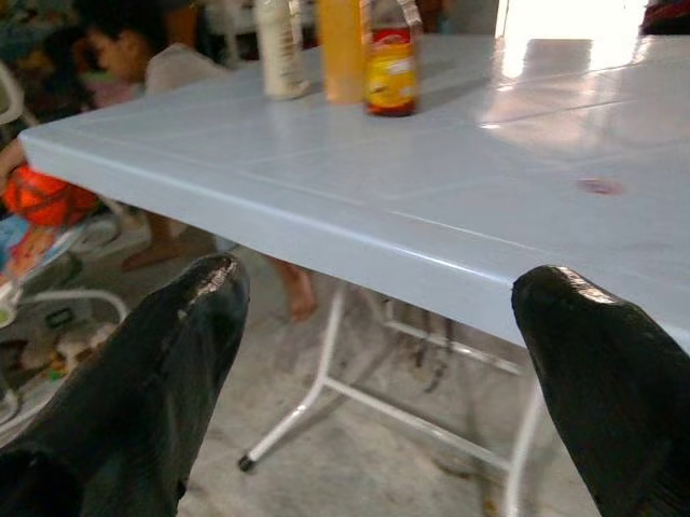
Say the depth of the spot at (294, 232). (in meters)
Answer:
0.265 meters.
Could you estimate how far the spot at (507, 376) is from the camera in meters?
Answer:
1.066 meters.
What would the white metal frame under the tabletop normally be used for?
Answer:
It holds the tabletop up off the floor.
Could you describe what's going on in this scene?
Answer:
A pale grey-blue table with white metal legs stands on a bare concrete floor, with a few bottles and containers near its far edge. Behind it on the left, a person with dark hair is near a cluttered area with a bright orange item. Two black gripper fingers reach in from the bottom of the view.
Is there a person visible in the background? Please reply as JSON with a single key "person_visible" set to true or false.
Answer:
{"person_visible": true}
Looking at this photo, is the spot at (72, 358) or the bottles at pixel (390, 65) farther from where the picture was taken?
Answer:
The spot at (72, 358).
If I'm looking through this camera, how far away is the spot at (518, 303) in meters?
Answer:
0.099 meters.
